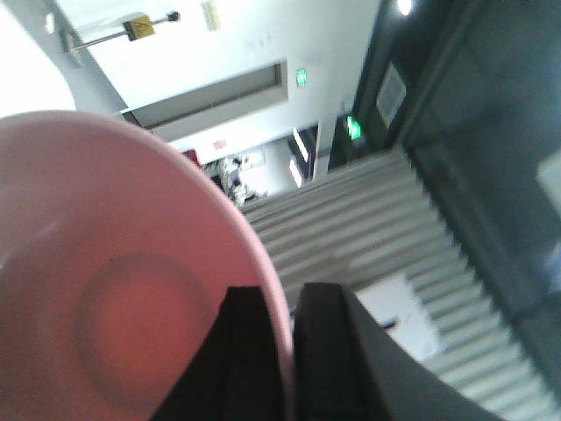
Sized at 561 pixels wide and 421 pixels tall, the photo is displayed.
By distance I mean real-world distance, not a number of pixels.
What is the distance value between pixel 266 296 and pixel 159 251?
0.234ft

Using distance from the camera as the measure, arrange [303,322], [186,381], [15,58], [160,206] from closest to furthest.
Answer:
[186,381]
[303,322]
[160,206]
[15,58]

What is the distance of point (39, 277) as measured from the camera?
0.15m

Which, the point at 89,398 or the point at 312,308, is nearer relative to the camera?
the point at 312,308

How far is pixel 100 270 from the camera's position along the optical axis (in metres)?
0.16

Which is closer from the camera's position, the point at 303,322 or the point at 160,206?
the point at 303,322

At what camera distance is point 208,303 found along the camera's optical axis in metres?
0.15

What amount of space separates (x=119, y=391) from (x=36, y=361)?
31mm

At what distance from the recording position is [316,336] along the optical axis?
9.2 cm

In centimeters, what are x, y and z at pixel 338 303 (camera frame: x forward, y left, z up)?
(10.3, -1.4, -2.4)

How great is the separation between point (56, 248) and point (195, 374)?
97 mm

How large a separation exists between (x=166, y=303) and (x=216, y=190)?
6.9 centimetres

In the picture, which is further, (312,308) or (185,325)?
(185,325)

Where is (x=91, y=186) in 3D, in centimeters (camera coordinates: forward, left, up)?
(13.5, 5.8, 0.4)

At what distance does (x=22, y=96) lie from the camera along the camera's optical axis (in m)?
0.56

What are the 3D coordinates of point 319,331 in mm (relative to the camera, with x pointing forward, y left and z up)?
(94, -9, -29)

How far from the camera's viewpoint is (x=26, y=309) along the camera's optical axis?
15.3 centimetres

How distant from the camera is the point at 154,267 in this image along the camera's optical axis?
156 mm

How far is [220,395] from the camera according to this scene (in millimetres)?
74

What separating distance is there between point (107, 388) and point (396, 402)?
0.403ft

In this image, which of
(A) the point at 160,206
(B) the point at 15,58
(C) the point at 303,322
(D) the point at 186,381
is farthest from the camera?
(B) the point at 15,58

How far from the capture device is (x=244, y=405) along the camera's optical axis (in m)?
0.07
